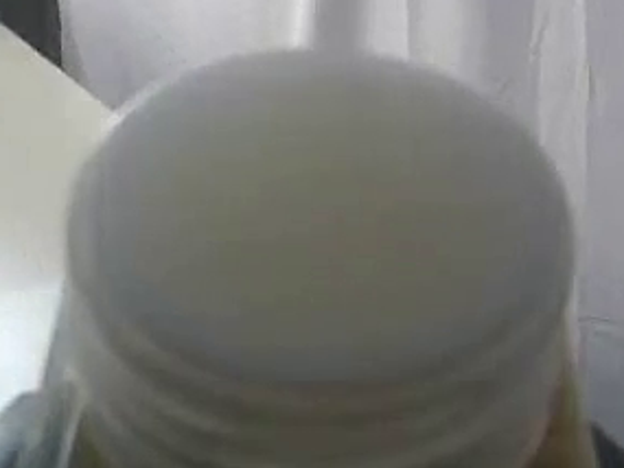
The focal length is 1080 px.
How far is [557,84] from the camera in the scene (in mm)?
796

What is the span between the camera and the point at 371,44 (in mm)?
1024

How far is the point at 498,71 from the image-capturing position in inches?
33.72

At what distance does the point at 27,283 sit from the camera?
1.061m

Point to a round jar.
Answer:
(322, 285)

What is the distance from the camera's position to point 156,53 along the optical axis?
1606mm

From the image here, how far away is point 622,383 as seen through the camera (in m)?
0.793
